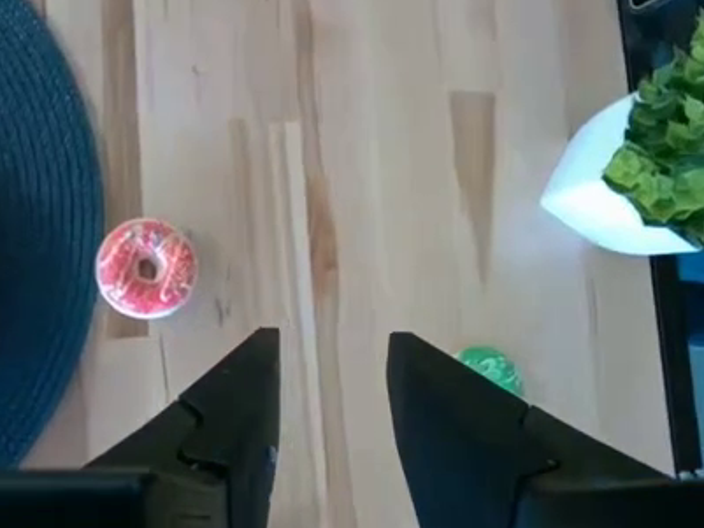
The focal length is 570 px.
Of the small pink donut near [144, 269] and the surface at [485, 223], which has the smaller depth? the small pink donut near [144, 269]
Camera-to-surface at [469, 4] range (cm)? 37.1 centimetres
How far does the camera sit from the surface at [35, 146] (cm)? 27.1 centimetres
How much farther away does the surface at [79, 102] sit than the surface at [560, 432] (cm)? 21.0 centimetres
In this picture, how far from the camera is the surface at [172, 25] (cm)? 30.4 centimetres
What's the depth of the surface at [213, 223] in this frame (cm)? 30.2 centimetres
